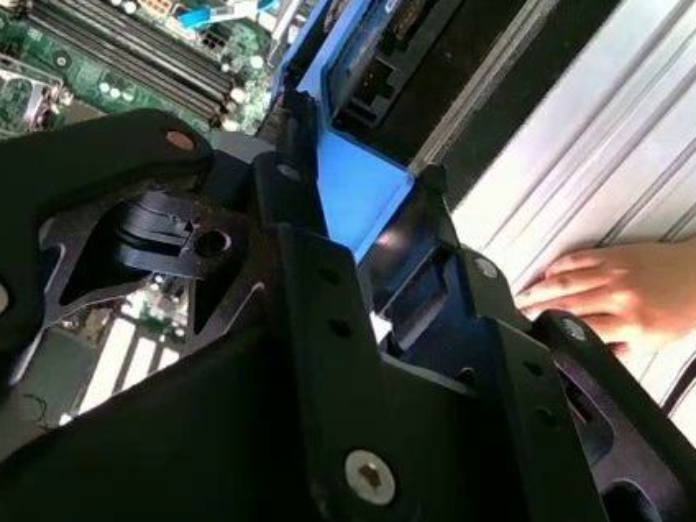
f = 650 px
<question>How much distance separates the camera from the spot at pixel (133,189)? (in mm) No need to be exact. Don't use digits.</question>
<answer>ninety-four millimetres</answer>
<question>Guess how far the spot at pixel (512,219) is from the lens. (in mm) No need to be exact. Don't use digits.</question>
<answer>four hundred eighty-nine millimetres</answer>
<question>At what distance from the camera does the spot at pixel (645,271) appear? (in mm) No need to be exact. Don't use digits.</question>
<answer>four hundred eighty-three millimetres</answer>
